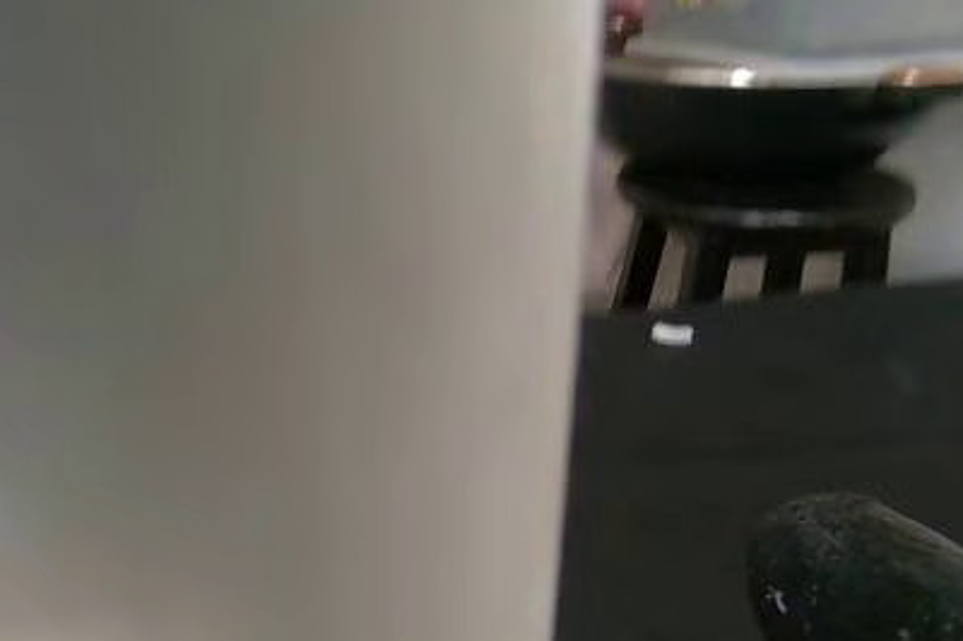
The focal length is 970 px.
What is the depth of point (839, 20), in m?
0.737
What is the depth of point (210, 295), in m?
0.041
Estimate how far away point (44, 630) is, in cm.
4.6
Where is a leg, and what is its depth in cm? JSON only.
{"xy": [648, 237], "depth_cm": 91.1}
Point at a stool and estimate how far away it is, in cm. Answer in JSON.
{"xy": [783, 220], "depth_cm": 80.2}
